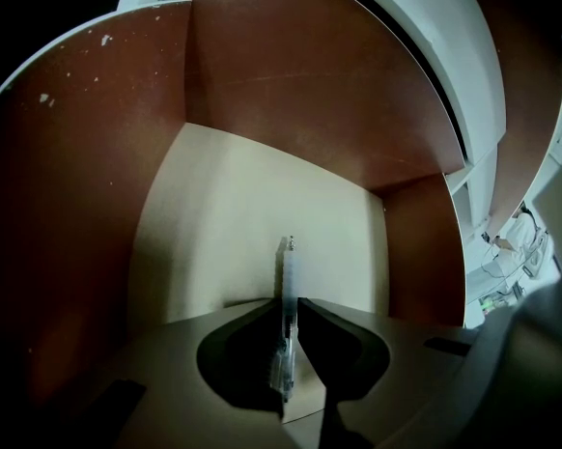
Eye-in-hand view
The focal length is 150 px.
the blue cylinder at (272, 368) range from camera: Not in frame
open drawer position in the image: (242, 209)
